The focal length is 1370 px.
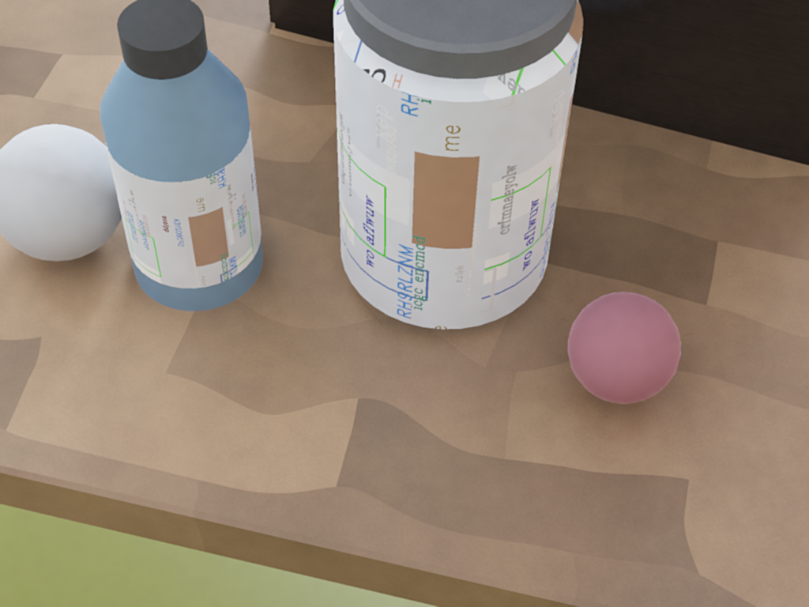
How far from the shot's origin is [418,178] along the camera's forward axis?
48.1 centimetres

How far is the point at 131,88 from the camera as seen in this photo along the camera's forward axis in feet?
1.582

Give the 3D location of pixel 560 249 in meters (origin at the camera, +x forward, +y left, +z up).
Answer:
(0.582, -0.066, 0.023)

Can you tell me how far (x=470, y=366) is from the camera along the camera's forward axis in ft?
1.783

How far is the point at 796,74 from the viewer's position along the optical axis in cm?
58.0

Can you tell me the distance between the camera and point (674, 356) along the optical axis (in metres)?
0.511

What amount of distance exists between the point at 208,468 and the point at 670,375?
0.177 metres

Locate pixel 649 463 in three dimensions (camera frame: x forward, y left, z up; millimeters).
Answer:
(517, -93, -61)

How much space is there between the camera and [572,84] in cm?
48.2

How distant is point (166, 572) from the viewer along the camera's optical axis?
1299 mm

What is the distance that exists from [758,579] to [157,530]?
0.730 ft

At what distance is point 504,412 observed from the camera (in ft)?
1.739

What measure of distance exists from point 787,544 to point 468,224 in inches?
6.47

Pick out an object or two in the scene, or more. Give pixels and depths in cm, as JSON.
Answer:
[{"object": "ball", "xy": [57, 193], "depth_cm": 53.3}]

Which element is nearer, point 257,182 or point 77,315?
point 77,315

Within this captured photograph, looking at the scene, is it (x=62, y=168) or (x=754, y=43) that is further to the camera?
(x=754, y=43)

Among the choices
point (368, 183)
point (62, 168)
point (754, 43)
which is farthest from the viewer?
point (754, 43)
